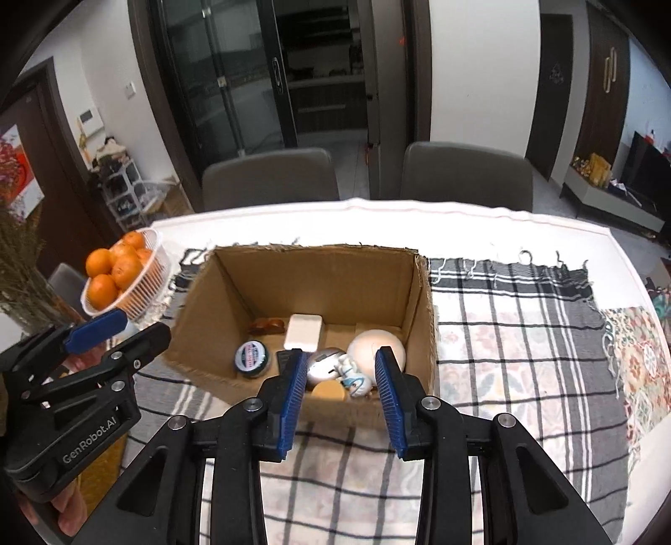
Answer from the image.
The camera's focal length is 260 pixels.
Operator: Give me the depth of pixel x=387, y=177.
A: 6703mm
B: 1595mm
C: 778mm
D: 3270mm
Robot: B: 1595mm
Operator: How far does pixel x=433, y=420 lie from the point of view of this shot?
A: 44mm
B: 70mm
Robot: B: 70mm
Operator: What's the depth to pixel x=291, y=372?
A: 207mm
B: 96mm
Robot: B: 96mm
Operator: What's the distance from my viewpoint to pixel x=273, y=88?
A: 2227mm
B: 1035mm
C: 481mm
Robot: B: 1035mm
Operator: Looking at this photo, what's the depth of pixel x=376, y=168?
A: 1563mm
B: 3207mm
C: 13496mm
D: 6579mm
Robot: A: 1563mm
